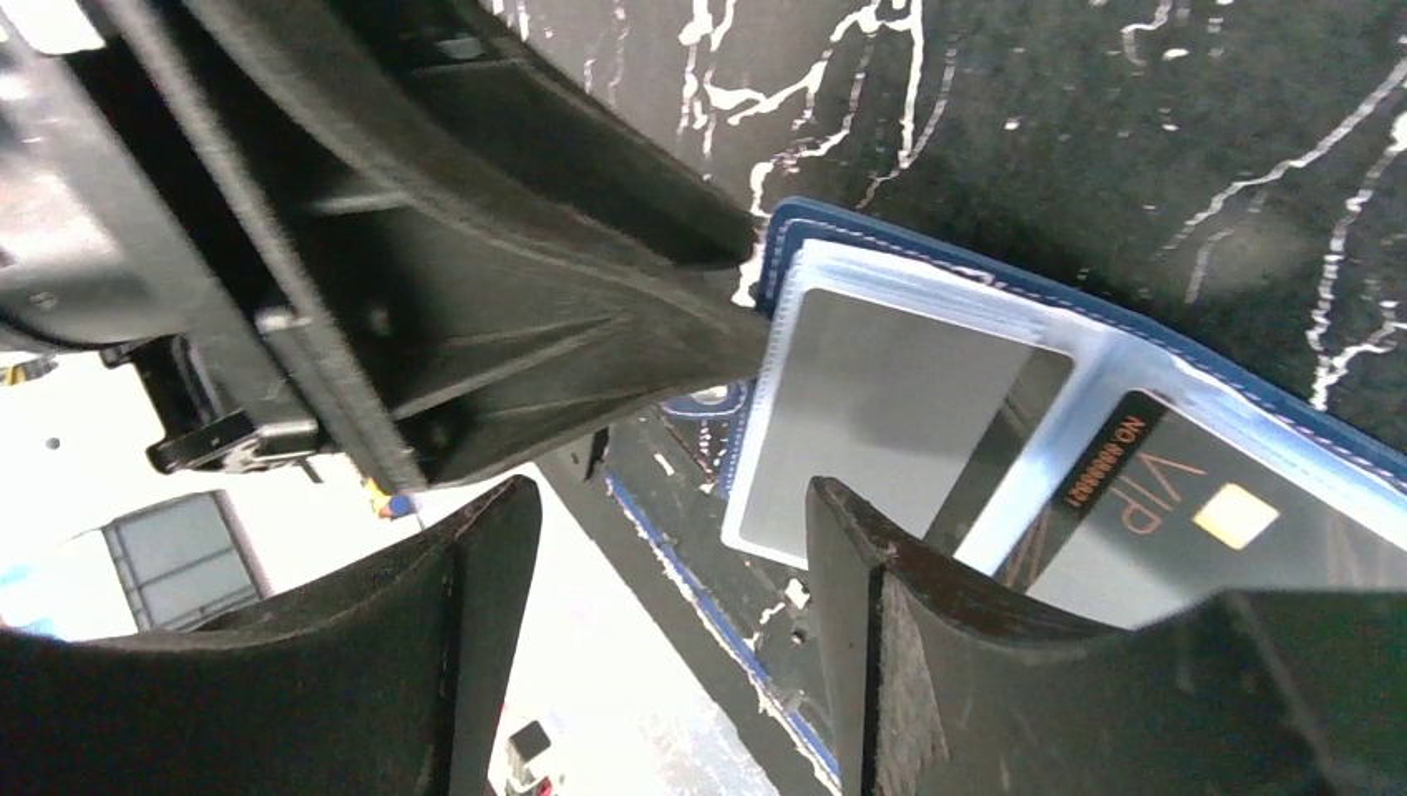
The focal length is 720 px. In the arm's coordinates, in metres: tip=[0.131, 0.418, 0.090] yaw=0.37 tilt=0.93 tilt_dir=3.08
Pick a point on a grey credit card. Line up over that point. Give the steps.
Grey credit card: at (1175, 523)
Spot straight below the gripper: (797, 426)
Offset right in the image ≈ 0.074 m
Offset up in the image ≈ 0.005 m (as if seen from straight overhead; perspective puts the point's pixel below the landing spot)
Image right, in the arm's axes = (cos(yaw), sin(yaw)) = (cos(0.37), sin(0.37)) = (0.932, 0.362)
Image up, in the arm's axes = (-sin(yaw), cos(yaw)) = (-0.362, 0.932)
Move = offset right × image right + offset up × image up = 0.074 × (0.932, 0.362) + 0.005 × (-0.362, 0.932) = (0.067, 0.031) m
Target = tip + move = (0.131, 0.418) + (0.067, 0.031) = (0.198, 0.449) m
Distance to move = √(0.067² + 0.031²) = 0.074 m
Already lined up (within 0.02 m)? 0.074 ≥ 0.02, so no
